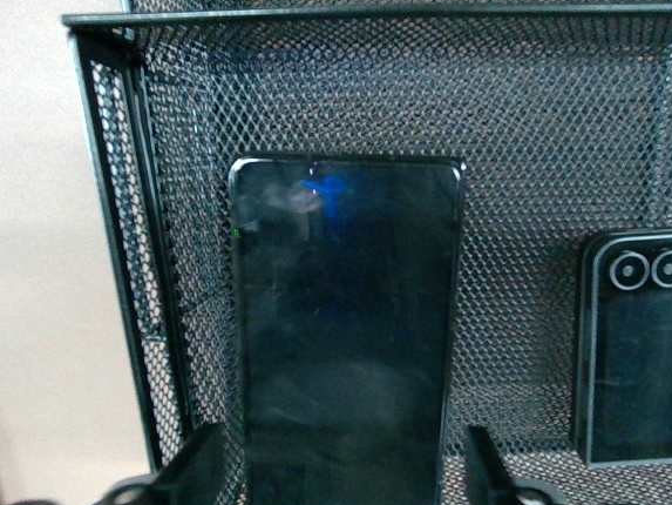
**How far are the tips of the gripper jaws from the phone at pixel 347,241?
A) 0.07m B) 0.33m C) 0.20m D) 0.12m**
A)

